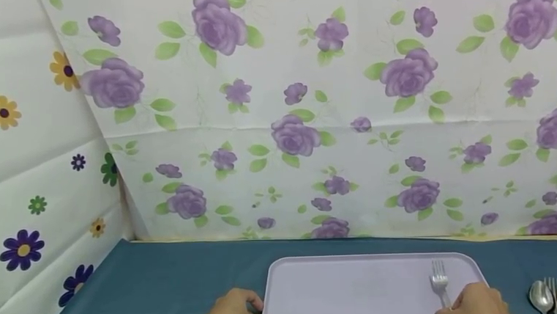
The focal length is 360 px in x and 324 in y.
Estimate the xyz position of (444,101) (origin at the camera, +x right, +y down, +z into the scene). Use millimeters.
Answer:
(271, -100, 570)

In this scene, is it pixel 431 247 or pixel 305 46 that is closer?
pixel 305 46

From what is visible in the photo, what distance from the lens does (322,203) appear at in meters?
0.688

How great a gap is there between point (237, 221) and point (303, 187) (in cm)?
16.0

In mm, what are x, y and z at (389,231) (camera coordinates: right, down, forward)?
(231, 170, 715)

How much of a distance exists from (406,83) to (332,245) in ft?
1.227

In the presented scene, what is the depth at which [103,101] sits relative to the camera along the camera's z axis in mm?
587

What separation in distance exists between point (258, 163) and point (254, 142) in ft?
0.144

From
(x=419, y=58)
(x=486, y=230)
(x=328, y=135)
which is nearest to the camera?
(x=419, y=58)

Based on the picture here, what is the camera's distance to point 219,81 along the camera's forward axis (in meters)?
0.590

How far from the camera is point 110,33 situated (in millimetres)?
546

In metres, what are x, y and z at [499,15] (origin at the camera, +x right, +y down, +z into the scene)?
(0.314, -0.223, 0.502)

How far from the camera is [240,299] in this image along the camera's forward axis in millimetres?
488

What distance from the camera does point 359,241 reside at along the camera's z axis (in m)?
0.716

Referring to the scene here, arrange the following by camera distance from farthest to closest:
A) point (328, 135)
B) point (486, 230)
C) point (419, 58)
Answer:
1. point (486, 230)
2. point (328, 135)
3. point (419, 58)

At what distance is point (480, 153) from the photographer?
60.7 cm

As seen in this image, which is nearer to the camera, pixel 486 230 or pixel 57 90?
pixel 57 90

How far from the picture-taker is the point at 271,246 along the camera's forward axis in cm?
72.1

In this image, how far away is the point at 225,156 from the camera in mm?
649

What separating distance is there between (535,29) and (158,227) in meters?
0.749

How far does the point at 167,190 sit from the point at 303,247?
11.27 inches

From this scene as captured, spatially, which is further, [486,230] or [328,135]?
[486,230]

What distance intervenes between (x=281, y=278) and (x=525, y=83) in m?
0.536
